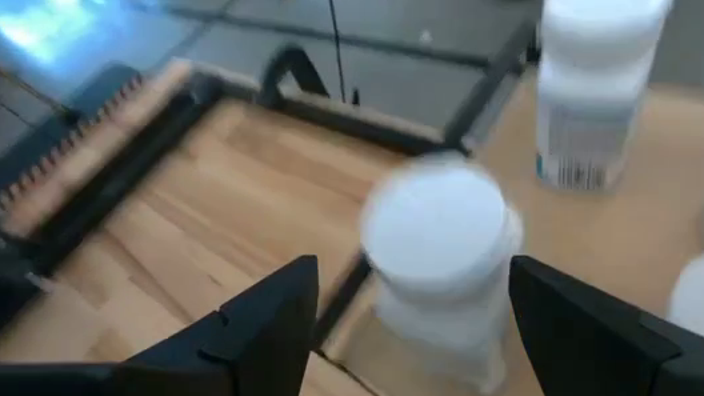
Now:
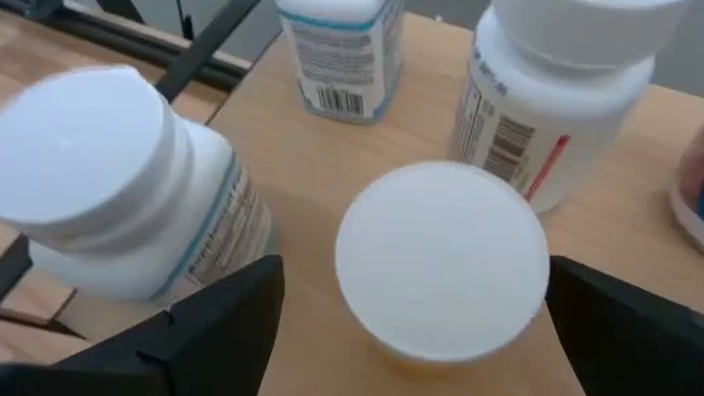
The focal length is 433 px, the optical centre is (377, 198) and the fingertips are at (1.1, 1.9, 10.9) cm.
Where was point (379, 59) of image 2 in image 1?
[629, 137]
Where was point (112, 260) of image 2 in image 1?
[452, 319]
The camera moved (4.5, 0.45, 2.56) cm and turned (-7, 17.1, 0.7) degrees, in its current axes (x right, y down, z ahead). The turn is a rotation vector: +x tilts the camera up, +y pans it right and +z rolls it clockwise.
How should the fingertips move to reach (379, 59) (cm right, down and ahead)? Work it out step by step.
In image 1: (629, 137)
Lens distortion: small
Corrected for the turn = (629, 137) rotated by (7, -17.1, -0.7) degrees = (480, 90)
Disparity in x = 480 − 379 = 101 px
Pixels from centre = 480 − 377 = 103 px
Depth = (focal length × move right − pixels from centre × move ahead) / disparity = (433 × 4.5 − 103 × 2.56) / 101 = (1948.5 − 263.68) / 101 = 1684.82 / 101 = 16.7 cm
Right of the camera = (x − centre x) × depth / focal length = (379 − 377) × 16.7 / 433 = 0.1 cm
Down from the camera = (y − centre y) × depth / focal length = (59 − 198) × 16.7 / 433 = -5.4 cm
Offset = (right, down, depth) − fingertips = (0.1, -5.4, 16.7) − (1.1, 1.9, 10.9) = (-1.0, -7.3, 5.8) cm
Would the fingertips close on that exact spot? no
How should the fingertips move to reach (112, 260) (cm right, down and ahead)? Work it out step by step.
In image 1: (452, 319)
Lens distortion: small
Corrected for the turn = (452, 319) rotated by (7, -17.1, -0.7) degrees = (322, 262)
Disparity in x = 322 − 112 = 210 px
Pixels from centre = 322 − 377 = -55 px
Depth = (focal length × move right − pixels from centre × move ahead) / disparity = (433 × 4.5 − (-55) × 2.56) / 210 = (1948.5 − (-140.8)) / 210 = 2089.3 / 210 = 9.9 cm
Right of the camera = (x − centre x) × depth / focal length = (112 − 377) × 9.9 / 433 = -6.1 cm
Down from the camera = (y − centre y) × depth / focal length = (260 − 198) × 9.9 / 433 = 1.4 cm
Offset = (right, down, depth) − fingertips = (-6.1, 1.4, 9.9) − (1.1, 1.9, 10.9) = (-7.2, -0.5, -1.0) cm
Would the fingertips close on that exact spot? no
